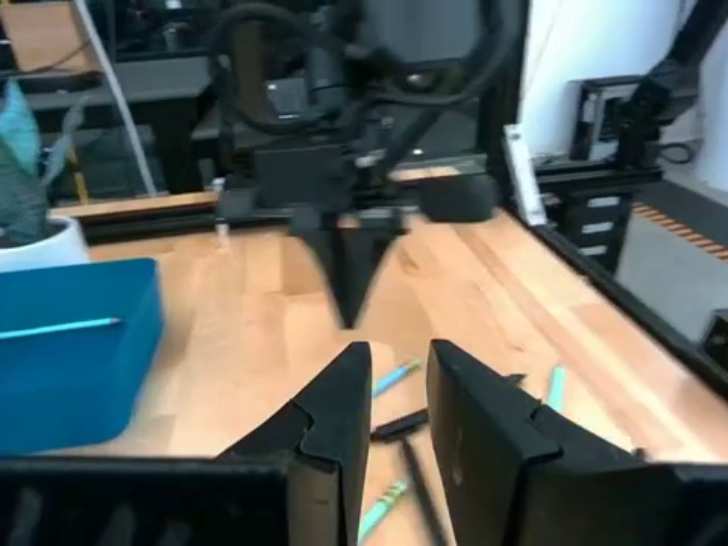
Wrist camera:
| real distance point (525, 225) to point (187, 423) | 50.2 centimetres |
| real distance point (580, 52) to point (618, 302) | 333.0 centimetres |
| real distance point (385, 408) to point (23, 293) | 37.5 centimetres |
| distance camera to point (520, 56) | 66.3 centimetres |
